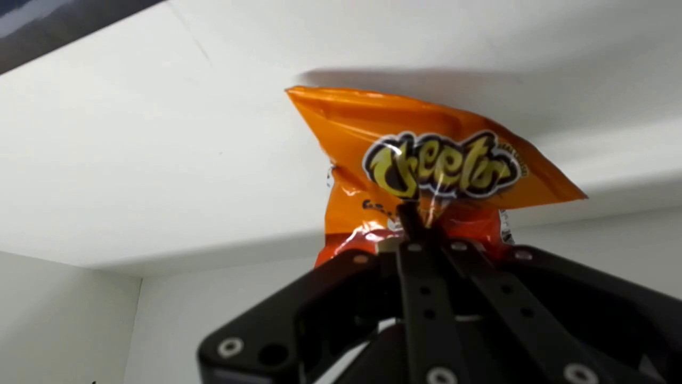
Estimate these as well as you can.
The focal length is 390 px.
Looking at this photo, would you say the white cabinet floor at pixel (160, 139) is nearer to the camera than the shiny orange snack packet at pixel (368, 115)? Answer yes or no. no
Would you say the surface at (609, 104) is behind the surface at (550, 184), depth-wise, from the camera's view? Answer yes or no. yes
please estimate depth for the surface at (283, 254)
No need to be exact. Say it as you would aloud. forty-three centimetres
